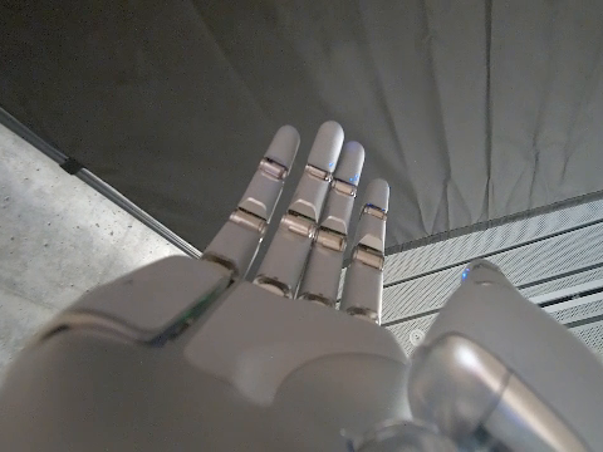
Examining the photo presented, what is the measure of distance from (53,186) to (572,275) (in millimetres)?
1690

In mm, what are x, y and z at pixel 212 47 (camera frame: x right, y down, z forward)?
(-125, -240, 437)

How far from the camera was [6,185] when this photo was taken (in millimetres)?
551

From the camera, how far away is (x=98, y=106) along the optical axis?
51.3cm

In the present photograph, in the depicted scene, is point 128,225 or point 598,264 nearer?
point 128,225

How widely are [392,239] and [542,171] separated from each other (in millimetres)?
362

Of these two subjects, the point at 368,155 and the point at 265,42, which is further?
the point at 368,155

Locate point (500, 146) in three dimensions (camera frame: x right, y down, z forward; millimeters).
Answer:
(401, -149, 516)

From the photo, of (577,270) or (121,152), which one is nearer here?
(121,152)

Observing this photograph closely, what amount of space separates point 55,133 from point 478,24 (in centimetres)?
70.8

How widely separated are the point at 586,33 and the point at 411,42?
0.878 feet

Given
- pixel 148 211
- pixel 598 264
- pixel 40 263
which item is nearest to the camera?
pixel 40 263

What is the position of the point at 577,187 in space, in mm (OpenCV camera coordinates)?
(644, -84, 573)

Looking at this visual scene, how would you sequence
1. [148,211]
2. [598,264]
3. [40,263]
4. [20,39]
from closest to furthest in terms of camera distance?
[20,39]
[40,263]
[148,211]
[598,264]

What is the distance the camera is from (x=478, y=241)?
1103mm

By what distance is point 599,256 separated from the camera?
0.994m

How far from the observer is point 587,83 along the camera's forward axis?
424mm

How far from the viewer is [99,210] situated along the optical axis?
0.688 m

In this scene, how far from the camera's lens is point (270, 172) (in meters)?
0.131

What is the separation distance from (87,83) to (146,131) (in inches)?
3.59

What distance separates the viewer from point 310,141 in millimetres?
536

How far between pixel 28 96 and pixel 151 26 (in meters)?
0.243

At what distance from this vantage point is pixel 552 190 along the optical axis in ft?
1.913
